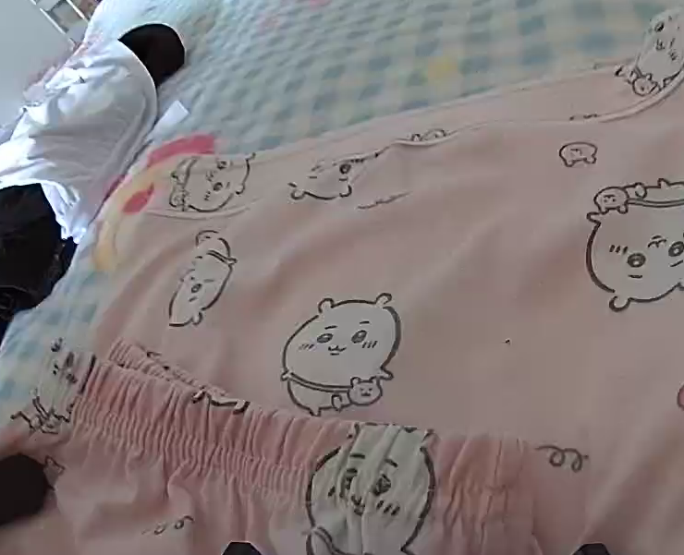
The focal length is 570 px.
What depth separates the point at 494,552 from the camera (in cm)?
9.7

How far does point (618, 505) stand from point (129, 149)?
17.39 inches

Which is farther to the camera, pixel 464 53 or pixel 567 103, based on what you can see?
pixel 464 53

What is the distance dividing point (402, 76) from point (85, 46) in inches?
45.57

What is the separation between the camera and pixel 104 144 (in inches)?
16.75

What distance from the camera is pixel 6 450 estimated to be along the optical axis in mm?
151

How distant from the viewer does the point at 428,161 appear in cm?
20.3

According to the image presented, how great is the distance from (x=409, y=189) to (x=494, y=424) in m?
0.10

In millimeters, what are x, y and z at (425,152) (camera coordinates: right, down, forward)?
(30, -47, 207)

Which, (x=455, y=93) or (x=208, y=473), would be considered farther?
(x=455, y=93)

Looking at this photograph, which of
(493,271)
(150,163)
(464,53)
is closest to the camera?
(493,271)

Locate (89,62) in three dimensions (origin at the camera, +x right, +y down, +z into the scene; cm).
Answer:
(-28.6, -25.6, 57.0)

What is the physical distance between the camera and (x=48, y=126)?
15.87 inches

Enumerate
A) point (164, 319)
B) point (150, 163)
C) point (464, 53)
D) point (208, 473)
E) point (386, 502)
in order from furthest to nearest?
point (150, 163) > point (464, 53) > point (164, 319) > point (208, 473) > point (386, 502)

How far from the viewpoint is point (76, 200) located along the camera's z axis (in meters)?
0.38

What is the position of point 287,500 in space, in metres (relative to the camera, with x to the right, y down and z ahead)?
(-0.013, 0.049, 0.118)

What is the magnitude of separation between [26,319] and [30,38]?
251.6 centimetres

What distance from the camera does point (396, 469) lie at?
112mm

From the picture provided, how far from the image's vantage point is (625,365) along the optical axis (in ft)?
0.39

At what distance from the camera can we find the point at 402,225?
0.610 feet

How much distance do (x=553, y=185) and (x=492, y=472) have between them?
0.10 m

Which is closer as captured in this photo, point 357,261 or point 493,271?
point 493,271

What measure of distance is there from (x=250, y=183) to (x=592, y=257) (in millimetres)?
161
